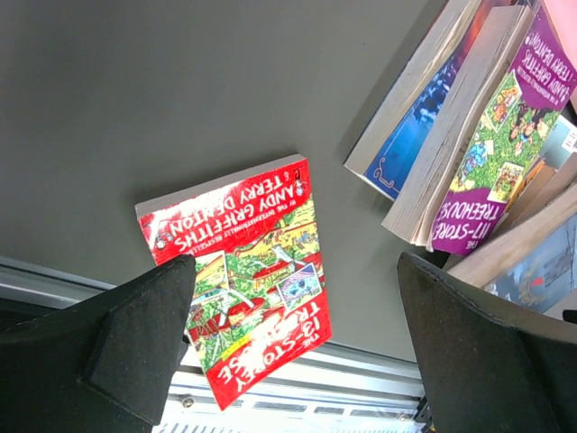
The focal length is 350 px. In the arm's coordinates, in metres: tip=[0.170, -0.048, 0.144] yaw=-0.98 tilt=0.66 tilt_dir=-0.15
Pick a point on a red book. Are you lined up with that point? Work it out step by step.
Red book: at (245, 223)
Going straight down, the gripper lands at: (218, 186)
Offset right in the image ≈ 0.018 m
Offset up in the image ≈ -0.032 m
Image right, in the arm's axes = (cos(yaw), sin(yaw)) = (cos(-0.98), sin(-0.98)) = (0.557, -0.830)
Image up, in the arm's axes = (-sin(yaw), cos(yaw)) = (0.830, 0.557)
Move = offset right * image right + offset up * image up = 0.018 * (0.557, -0.830) + (-0.032) * (0.830, 0.557) = (-0.017, -0.033) m
Target = tip + move = (0.170, -0.048) + (-0.017, -0.033) = (0.153, -0.081) m
Length of the move = sqrt((-0.017)^2 + (-0.033)^2) = 0.037 m
Lined up (within 0.02 m)? 0.037 >= 0.02, so no
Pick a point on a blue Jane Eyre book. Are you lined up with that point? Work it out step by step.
Blue Jane Eyre book: at (544, 279)
Going straight down, the gripper lands at: (218, 186)
Offset right in the image ≈ 0.321 m
Offset up in the image ≈ -0.131 m
Image right, in the arm's axes = (cos(yaw), sin(yaw)) = (cos(-0.98), sin(-0.98)) = (0.557, -0.830)
Image up, in the arm's axes = (-sin(yaw), cos(yaw)) = (0.830, 0.557)
Move = offset right * image right + offset up * image up = 0.321 * (0.557, -0.830) + (-0.131) * (0.830, 0.557) = (0.070, -0.339) m
Target = tip + move = (0.170, -0.048) + (0.070, -0.339) = (0.240, -0.387) m
Length of the move = sqrt(0.070^2 + (-0.339)^2) = 0.346 m
Lined up (within 0.02 m)? 0.346 >= 0.02, so no
